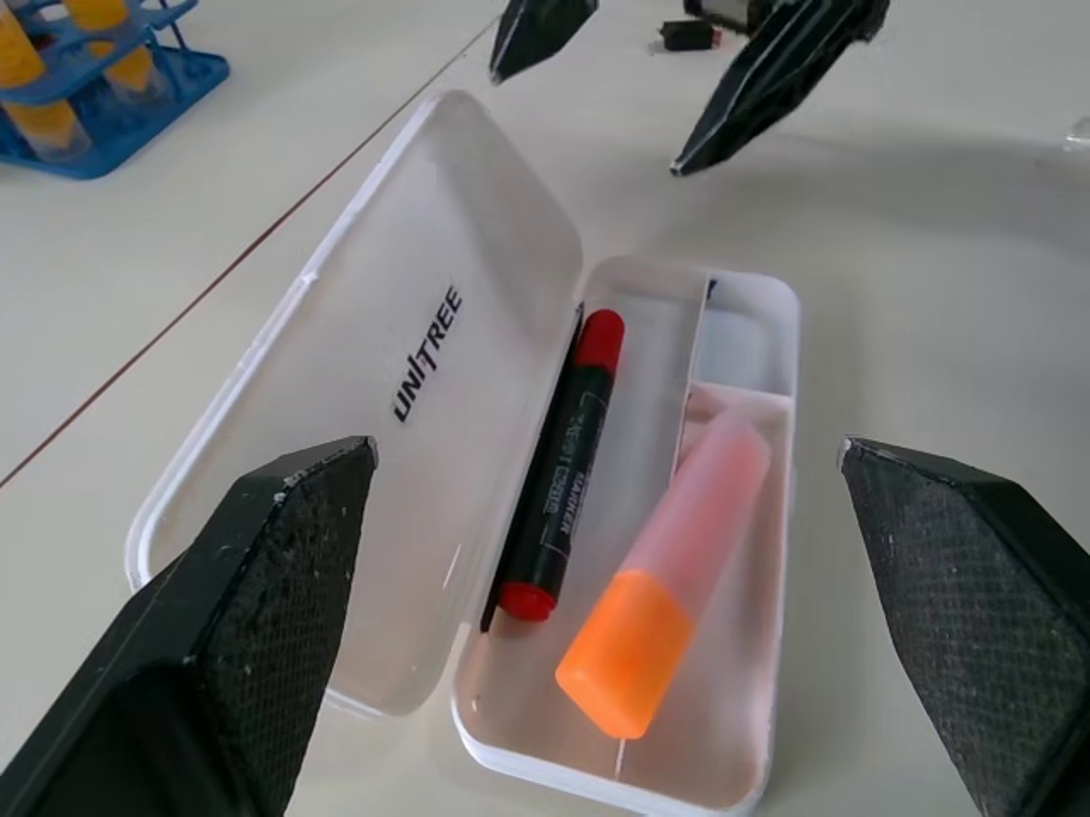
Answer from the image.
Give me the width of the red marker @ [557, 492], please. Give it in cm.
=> 1.6 centimetres.
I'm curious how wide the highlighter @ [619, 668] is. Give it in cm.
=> 2.5 centimetres.
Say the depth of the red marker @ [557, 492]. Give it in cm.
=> 20.9 centimetres.
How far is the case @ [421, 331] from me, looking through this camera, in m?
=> 0.205 metres.
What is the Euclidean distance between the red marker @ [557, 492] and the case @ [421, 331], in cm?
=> 6.5 centimetres.
